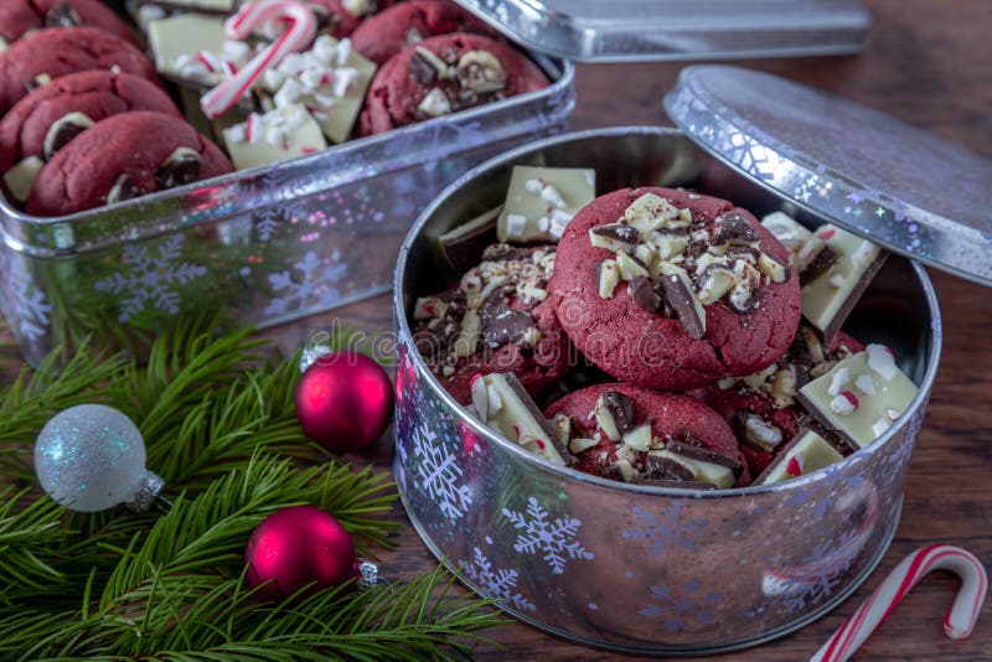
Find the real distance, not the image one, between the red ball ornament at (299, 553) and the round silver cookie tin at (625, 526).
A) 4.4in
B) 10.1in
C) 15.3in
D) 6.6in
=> A
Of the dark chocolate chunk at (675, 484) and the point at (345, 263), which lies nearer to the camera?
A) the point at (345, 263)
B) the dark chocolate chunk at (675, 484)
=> B
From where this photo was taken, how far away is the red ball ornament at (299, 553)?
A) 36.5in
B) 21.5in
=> B
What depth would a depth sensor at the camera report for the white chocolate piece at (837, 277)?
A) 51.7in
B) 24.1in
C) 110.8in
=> B
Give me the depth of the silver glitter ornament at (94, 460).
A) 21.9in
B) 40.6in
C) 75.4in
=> A
